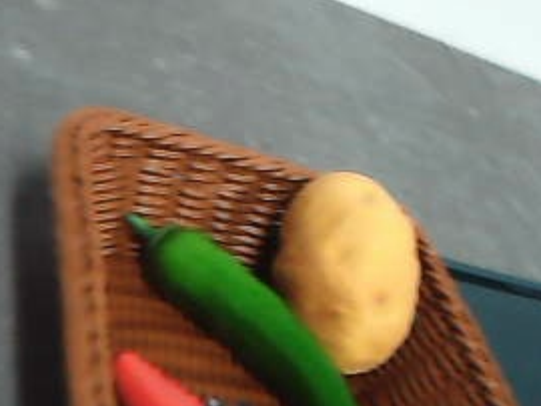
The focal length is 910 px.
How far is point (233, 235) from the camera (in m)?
0.440
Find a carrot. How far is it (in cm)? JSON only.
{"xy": [155, 401], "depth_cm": 33.0}
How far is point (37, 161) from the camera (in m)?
0.453
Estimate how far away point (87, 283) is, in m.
0.311
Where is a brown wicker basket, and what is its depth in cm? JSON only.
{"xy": [97, 273], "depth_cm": 31.5}
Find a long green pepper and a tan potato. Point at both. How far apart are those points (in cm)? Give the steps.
Long green pepper: pixel (263, 341), depth ≈ 38.1 cm
Tan potato: pixel (351, 273), depth ≈ 38.8 cm
Offset in the image plane ≈ 4.7 cm
Depth offset = 38.8 − 38.1 = 0.7 cm
Total distance = √(offset in the image plane² + depth offset²) = √(4.7² + 0.7²) = 4.8 cm
